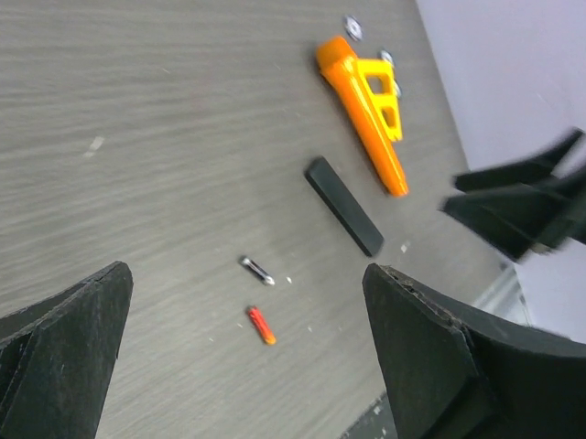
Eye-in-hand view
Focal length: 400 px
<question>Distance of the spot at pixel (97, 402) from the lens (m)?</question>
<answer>Approx. 0.109 m</answer>
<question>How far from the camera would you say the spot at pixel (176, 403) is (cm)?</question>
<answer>Approx. 33.6 cm</answer>
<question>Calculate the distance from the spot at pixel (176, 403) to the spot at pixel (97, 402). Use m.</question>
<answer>Approx. 0.255 m</answer>
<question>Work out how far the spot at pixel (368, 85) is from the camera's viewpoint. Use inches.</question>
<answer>Approx. 24.0 in</answer>
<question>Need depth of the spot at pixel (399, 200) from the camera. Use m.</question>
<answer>Approx. 0.615 m</answer>
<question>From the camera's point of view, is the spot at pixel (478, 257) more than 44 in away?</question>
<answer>No</answer>
